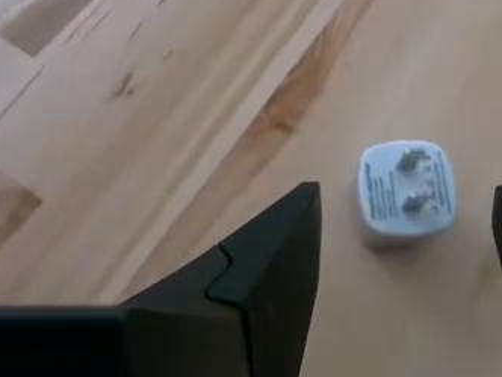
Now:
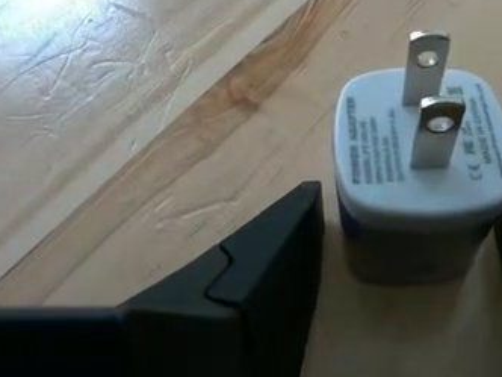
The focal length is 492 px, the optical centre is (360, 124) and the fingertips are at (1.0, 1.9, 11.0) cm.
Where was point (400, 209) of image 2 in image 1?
[396, 233]
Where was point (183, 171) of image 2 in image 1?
[249, 179]
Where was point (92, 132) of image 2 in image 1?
[181, 150]
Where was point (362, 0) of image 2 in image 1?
[359, 33]
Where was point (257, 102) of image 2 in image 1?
[291, 125]
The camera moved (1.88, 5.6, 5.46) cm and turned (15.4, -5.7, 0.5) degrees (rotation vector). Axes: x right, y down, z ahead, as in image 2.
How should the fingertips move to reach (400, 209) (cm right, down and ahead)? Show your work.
In image 1: (396, 233)
Lens distortion: small
With the camera's turn undone = (396, 233) rotated by (-15.4, 5.7, -0.5) degrees = (454, 387)
Shift in y = 387 - 209 = 178 px
Pixels from centre = 387 - 124 = 263 px
Depth = (focal length * move down - pixels from centre * move ahead) / shift = (492 * 5.6 - 263 * 5.46) / 178 = (2755.2 - 1435.98) / 178 = 1319.22 / 178 = 7.4 cm
Right of the camera = (x - centre x) * depth / focal length = (400 - 360) * 7.4 / 492 = 0.6 cm
Down from the camera = (y - centre y) * depth / focal length = (209 - 124) * 7.4 / 492 = 1.3 cm
Offset = (right, down, depth) - fingertips = (0.6, 1.3, 7.4) - (1.0, 1.9, 11.0) = (-0.4, -0.6, -3.6) cm
Would closing now pinch that exact spot? maybe
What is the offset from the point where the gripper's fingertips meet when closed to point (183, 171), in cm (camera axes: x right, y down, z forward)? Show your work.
In image 1: (249, 179)
Lens distortion: small
With the camera's turn undone = (249, 179) rotated by (-15.4, 5.7, -0.5) degrees = (295, 319)
Shift in y = 319 - 171 = 148 px
Pixels from centre = 319 - 124 = 195 px
Depth = (focal length * move down - pixels from centre * move ahead) / shift = (492 * 5.6 - 195 * 5.46) / 148 = (2755.2 - 1064.7) / 148 = 1690.5 / 148 = 11.4 cm
Right of the camera = (x - centre x) * depth / focal length = (183 - 360) * 11.4 / 492 = -4.1 cm
Down from the camera = (y - centre y) * depth / focal length = (171 - 124) * 11.4 / 492 = 1.1 cm
Offset = (right, down, depth) - fingertips = (-4.1, 1.1, 11.4) - (1.0, 1.9, 11.0) = (-5.1, -0.8, 0.4) cm
Would closing now pinch that exact spot? no
